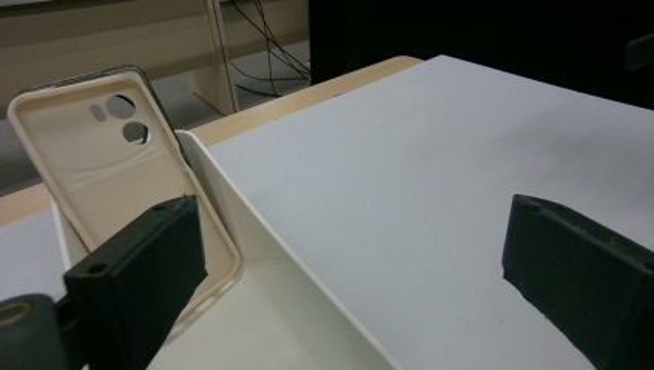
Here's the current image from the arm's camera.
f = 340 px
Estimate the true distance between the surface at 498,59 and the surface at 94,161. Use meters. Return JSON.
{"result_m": 1.211}
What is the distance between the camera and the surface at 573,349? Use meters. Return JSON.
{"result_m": 0.219}
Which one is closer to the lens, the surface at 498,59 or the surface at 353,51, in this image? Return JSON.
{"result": "surface at 498,59"}
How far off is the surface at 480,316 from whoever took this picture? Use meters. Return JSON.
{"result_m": 0.237}
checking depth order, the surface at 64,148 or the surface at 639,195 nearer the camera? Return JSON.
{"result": "surface at 64,148"}
